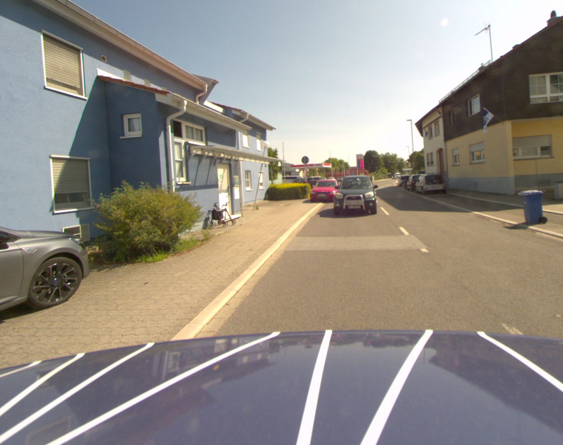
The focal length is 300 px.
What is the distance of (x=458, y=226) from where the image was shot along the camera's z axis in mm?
8783

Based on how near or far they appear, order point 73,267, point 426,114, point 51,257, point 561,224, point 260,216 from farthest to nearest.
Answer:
point 426,114 → point 260,216 → point 561,224 → point 73,267 → point 51,257

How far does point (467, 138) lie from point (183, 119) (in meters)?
19.1

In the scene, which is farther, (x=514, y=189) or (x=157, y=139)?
(x=514, y=189)

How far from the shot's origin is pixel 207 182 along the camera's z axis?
10.7m

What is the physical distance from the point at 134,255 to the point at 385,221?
7.98 meters

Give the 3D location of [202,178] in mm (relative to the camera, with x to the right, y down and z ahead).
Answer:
(-2571, -1525, 10384)

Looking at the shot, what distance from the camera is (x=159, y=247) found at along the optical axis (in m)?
6.77

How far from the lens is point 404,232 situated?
8.47 m

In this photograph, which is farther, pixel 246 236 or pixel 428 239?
pixel 246 236

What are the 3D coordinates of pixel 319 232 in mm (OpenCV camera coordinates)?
(1250, 312, 9308)

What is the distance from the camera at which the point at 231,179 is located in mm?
12550

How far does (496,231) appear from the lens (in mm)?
7741

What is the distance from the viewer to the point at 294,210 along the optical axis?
51.3 feet

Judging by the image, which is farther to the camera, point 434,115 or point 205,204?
point 434,115

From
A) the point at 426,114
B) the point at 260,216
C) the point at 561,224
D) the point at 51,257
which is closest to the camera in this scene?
the point at 51,257

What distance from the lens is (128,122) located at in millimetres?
8497

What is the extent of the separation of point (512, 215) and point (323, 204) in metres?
10.6

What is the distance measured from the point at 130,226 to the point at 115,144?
10.8ft

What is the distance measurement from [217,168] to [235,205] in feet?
5.91

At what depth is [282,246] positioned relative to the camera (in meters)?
7.74

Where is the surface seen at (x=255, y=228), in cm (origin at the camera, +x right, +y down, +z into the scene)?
(-83, 15, 1078)

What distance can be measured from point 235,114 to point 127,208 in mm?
11949
